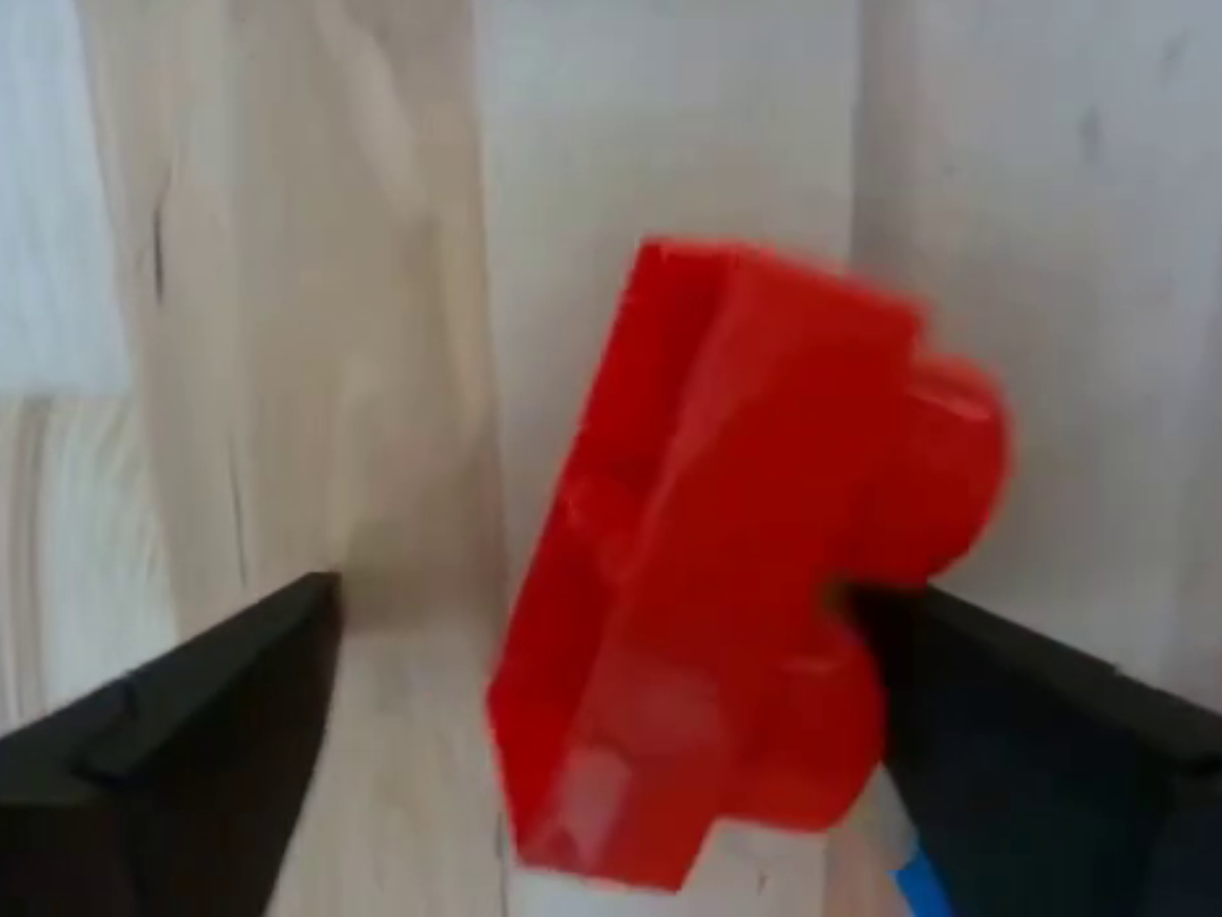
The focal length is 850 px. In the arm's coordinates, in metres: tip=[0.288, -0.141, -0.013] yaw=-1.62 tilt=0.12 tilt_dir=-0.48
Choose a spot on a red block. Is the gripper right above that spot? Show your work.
Red block: at (732, 565)
Where the gripper would land: (594, 602)
Offset right in the image ≈ 0.008 m
Offset up in the image ≈ 0.015 m
Image right, in the arm's axes = (cos(yaw), sin(yaw)) = (cos(-1.62), sin(-1.62)) = (-0.049, -0.999)
Image up, in the arm's axes = (-sin(yaw), cos(yaw)) = (0.999, -0.049)
Move = offset right × image right + offset up × image up = 0.008 × (-0.049, -0.999) + 0.015 × (0.999, -0.049) = (0.015, -0.009) m
Target = tip + move = (0.288, -0.141) + (0.015, -0.009) = (0.303, -0.150) m
Length of the move = √(0.015² + (-0.009)²) = 0.017 m
Lined up (within 0.02 m)? 0.017 < 0.02, so yes
